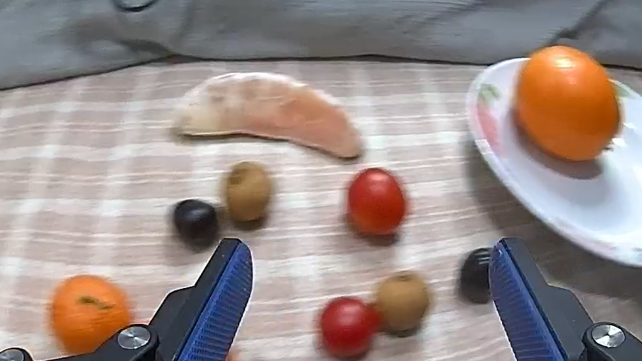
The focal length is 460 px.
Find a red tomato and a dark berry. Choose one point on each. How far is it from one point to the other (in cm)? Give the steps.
Red tomato: at (373, 195), depth ≈ 21.1 cm
Dark berry: at (195, 222), depth ≈ 19.3 cm
Offset across the image ≈ 8.1 cm
Depth offset = 21.1 - 19.3 = 1.8 cm
Straight-line distance = sqrt(offset across the image^2 + depth offset^2) = sqrt(8.1^2 + 1.8^2) = 8.3 cm
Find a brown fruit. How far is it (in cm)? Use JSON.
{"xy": [402, 295], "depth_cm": 17.9}
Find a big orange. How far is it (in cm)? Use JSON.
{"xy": [567, 107], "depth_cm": 24.8}
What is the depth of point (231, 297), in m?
0.101
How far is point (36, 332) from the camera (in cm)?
14.4
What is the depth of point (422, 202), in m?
0.248
